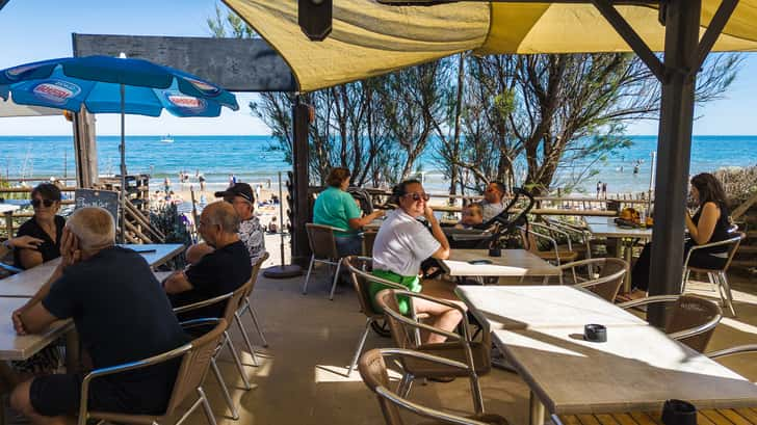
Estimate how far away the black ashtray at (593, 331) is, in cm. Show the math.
Endpoints: (583, 333), (607, 333)
Actual size ≈ 8.8 cm
Apparent size = 607 − 583 = 24 px
Focal length ≈ 570 px
Distance from the camera = focal length × actual size ÷ apparent size = 570 × 8.8 ÷ 24 = 209.0 cm
